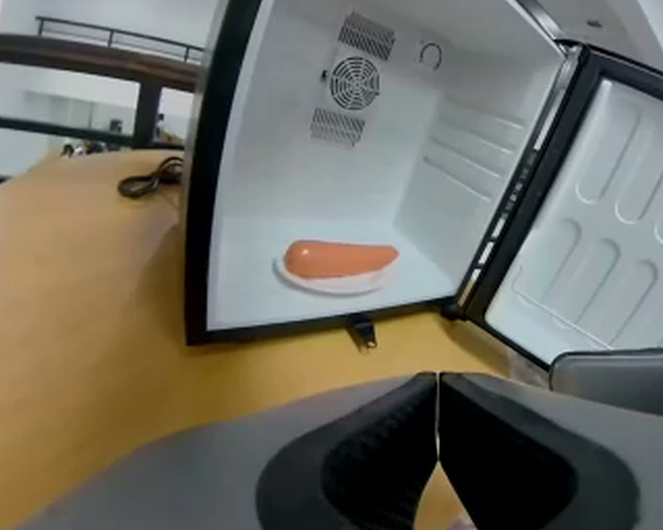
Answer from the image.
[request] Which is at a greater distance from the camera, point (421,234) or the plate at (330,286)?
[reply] point (421,234)
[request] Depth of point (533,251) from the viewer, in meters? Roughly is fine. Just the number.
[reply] 0.38
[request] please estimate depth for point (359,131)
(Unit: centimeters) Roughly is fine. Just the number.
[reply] 49
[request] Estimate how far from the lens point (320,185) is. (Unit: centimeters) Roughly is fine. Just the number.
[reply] 53
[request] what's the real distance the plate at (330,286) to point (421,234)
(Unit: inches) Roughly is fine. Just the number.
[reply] 9
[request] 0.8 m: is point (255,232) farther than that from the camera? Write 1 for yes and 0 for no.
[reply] 0
